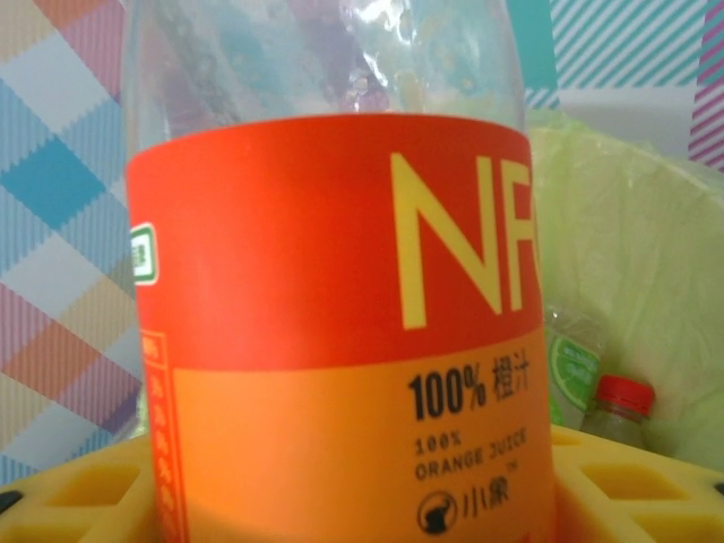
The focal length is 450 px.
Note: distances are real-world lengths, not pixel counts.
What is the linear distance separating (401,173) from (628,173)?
0.197 m

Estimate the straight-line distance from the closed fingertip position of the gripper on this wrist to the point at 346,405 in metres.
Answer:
0.050

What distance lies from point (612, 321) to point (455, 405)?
273 mm

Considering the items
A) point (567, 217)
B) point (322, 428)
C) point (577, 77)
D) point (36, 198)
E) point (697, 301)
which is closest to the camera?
point (322, 428)

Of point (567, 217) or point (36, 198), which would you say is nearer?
point (567, 217)

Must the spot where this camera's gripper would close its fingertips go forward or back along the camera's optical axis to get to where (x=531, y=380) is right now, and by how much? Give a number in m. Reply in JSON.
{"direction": "back", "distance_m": 0.036}

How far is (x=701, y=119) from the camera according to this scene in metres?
0.290

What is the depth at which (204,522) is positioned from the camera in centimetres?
5.2

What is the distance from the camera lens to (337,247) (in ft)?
0.155

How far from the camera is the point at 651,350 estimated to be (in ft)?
0.826

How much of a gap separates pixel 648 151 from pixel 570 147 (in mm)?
38

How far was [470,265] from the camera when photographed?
0.168ft

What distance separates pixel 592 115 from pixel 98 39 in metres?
0.584

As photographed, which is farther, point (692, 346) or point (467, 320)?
point (692, 346)

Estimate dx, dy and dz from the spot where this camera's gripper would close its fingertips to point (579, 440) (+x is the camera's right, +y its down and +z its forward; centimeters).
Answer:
(3.7, -0.6, -1.6)

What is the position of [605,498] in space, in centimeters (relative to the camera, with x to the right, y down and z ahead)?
(3.4, 3.0, 6.0)

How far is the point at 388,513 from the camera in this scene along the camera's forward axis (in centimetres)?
4.7

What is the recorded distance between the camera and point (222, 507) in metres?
0.050

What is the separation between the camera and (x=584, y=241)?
0.838 feet

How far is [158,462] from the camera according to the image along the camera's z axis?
61 mm

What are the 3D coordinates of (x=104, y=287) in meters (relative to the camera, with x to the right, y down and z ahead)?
(-0.368, 0.022, 0.644)

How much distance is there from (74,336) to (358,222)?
28.20 inches

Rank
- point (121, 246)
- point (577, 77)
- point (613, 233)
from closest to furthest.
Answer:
1. point (613, 233)
2. point (577, 77)
3. point (121, 246)

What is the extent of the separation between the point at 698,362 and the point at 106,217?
670 mm

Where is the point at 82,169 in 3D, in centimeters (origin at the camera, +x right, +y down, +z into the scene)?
(-36.5, -13.8, 58.5)

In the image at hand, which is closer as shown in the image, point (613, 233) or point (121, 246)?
point (613, 233)

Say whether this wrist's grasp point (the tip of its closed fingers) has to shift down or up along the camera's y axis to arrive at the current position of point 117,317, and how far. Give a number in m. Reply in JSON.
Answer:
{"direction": "down", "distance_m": 0.032}
